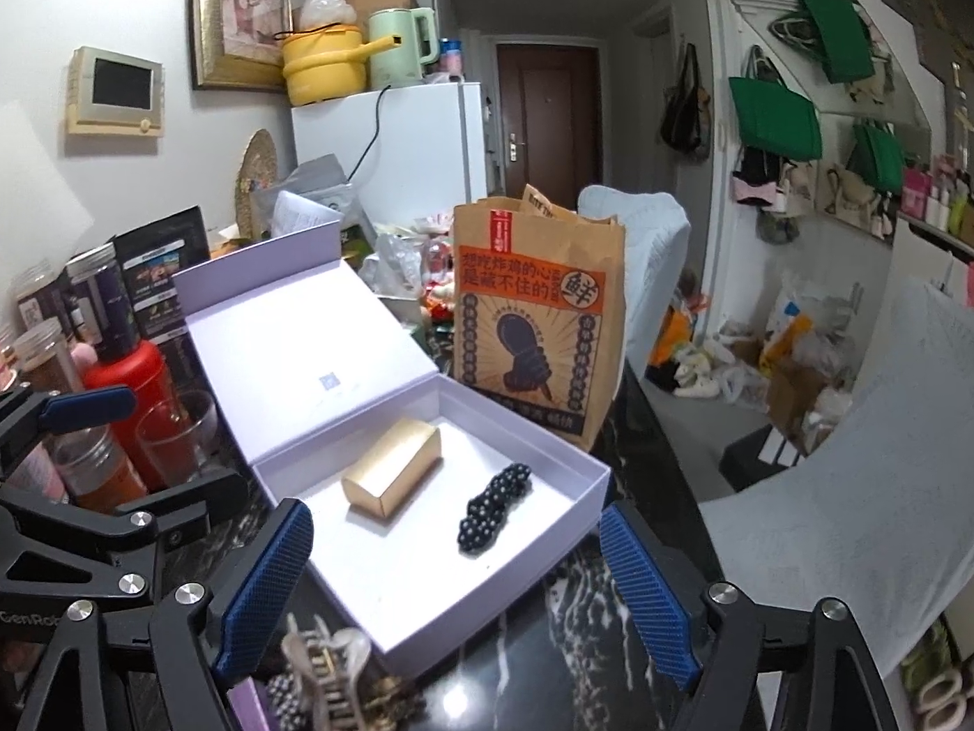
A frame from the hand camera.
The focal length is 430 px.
[request] Is the gold box at (378, 483) more than 3 cm wide, edge to edge? Return a boolean.
[reply] True
[request] I'd like the distance from the camera to the red canister at (142, 370). I need it in cm.
[reply] 35.6
[request] Tell me the distance from the camera to the white cloth at (657, 228). I need it in cm.
[reply] 54.9
[request] Depth of the brown paper bag at (537, 272) from the viewer, in cm?
[reply] 35.6
